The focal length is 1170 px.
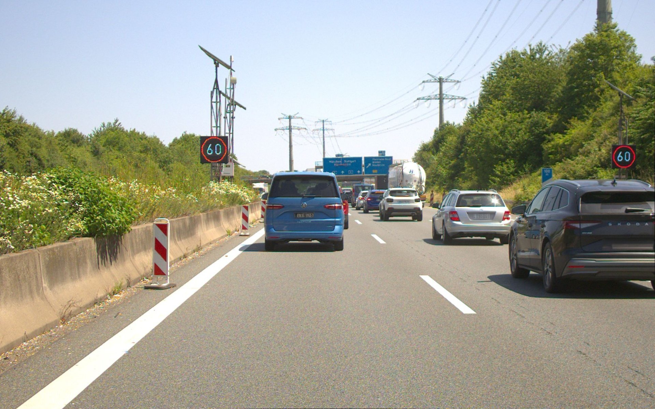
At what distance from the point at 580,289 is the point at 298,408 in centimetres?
879

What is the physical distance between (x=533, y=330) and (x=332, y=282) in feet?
21.3

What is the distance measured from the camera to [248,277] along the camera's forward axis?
19116 millimetres

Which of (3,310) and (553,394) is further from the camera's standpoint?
(3,310)

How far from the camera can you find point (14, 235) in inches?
490

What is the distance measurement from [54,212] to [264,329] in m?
2.52

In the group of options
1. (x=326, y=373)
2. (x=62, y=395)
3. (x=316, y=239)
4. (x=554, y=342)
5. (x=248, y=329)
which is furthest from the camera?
(x=316, y=239)

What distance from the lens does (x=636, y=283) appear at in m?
15.7

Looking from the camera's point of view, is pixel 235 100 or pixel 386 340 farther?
pixel 235 100

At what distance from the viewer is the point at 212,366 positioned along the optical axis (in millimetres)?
9888

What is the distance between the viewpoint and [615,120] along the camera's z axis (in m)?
77.0

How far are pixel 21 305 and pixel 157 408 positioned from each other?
3.64 metres

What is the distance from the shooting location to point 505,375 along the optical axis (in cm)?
934

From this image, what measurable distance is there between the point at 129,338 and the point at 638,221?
724 cm

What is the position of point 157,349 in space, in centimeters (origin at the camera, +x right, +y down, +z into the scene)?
(-159, 141, 1106)

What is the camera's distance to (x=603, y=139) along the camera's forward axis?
74247 mm

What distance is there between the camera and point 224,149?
47.6m

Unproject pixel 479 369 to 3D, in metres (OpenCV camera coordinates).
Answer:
(1.29, 1.41, 9.77)

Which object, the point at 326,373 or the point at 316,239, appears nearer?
the point at 326,373

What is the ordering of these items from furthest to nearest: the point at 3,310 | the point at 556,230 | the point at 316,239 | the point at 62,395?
the point at 316,239, the point at 556,230, the point at 3,310, the point at 62,395

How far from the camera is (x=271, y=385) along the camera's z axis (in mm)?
8921

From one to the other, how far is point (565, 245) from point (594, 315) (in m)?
2.35

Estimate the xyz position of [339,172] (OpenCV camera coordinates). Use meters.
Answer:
(0.33, -0.66, 27.64)
